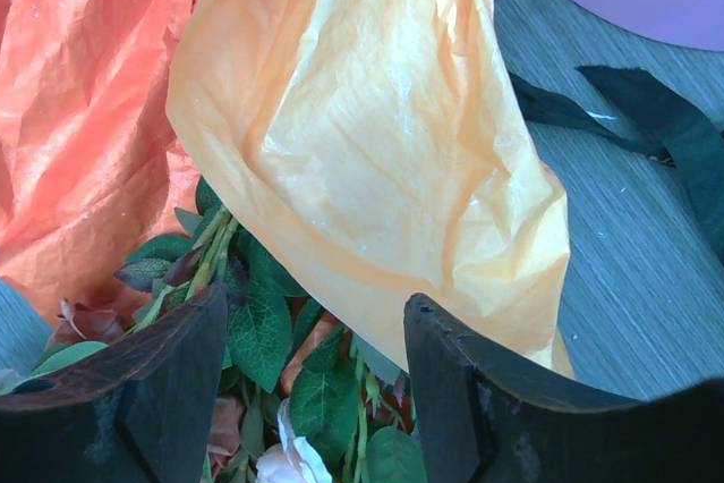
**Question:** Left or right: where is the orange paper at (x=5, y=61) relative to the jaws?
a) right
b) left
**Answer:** b

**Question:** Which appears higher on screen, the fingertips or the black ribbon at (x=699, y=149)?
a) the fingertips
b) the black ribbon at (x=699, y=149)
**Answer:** b

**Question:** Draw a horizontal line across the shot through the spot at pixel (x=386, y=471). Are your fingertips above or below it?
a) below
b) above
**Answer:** b

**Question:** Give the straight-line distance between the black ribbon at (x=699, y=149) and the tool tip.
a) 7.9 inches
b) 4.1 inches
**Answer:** a

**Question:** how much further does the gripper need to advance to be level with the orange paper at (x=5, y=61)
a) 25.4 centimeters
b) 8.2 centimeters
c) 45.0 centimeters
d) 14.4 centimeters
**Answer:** d

